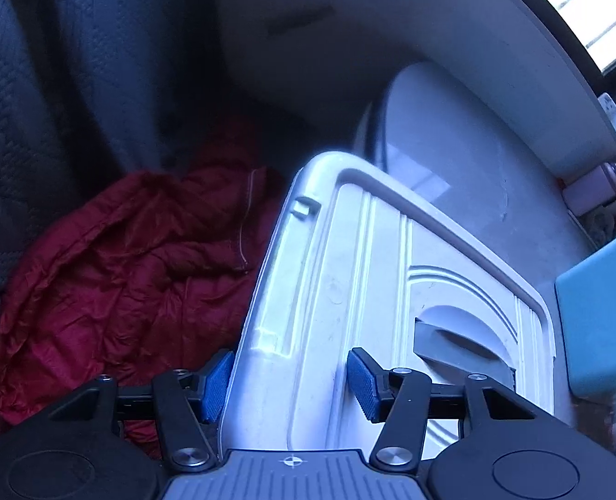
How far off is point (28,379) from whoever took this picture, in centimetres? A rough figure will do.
I'd estimate 22 cm.
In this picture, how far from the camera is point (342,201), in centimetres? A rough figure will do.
That's 19 cm.
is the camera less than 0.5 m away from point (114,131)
Yep.
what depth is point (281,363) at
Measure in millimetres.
The camera is 119 mm from point (281,363).
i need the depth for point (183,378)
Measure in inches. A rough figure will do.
Its depth is about 4 in.
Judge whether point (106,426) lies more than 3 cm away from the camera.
Yep.
